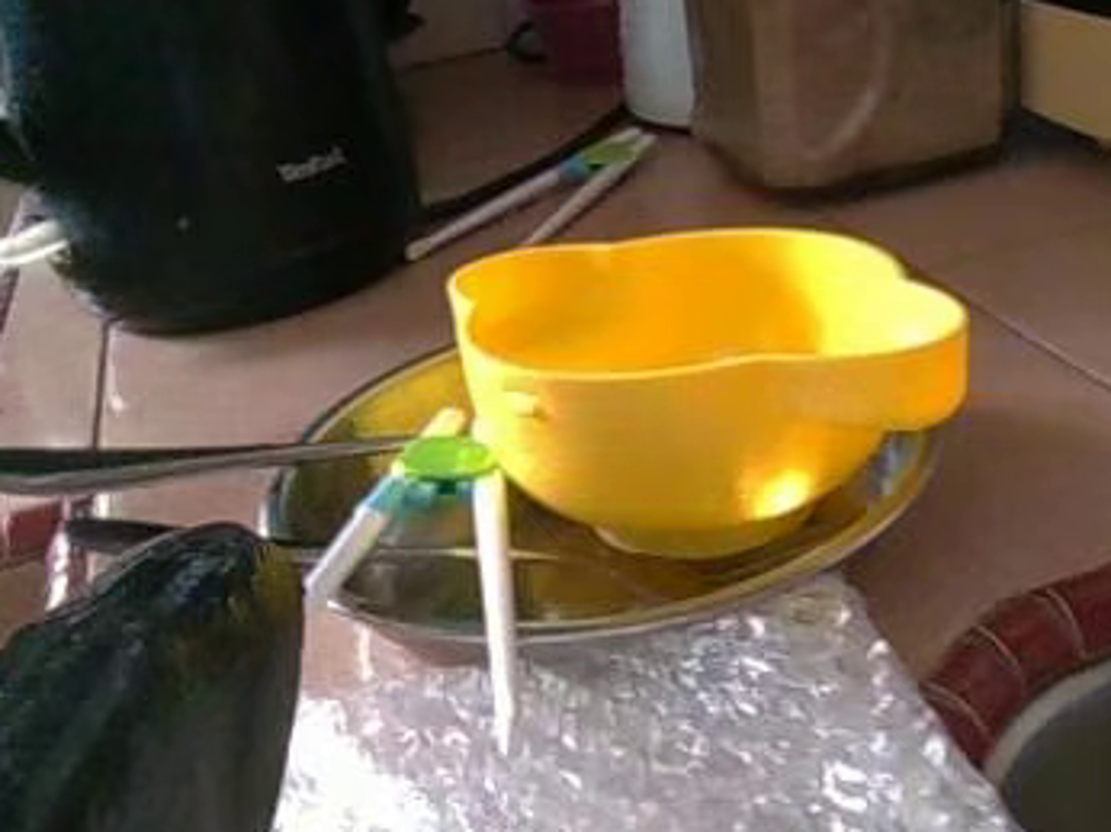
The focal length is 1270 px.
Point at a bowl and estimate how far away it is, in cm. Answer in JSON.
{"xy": [679, 387], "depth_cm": 26.1}
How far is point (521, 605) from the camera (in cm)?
26.9
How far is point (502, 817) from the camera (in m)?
0.217
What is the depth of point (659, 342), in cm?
35.7
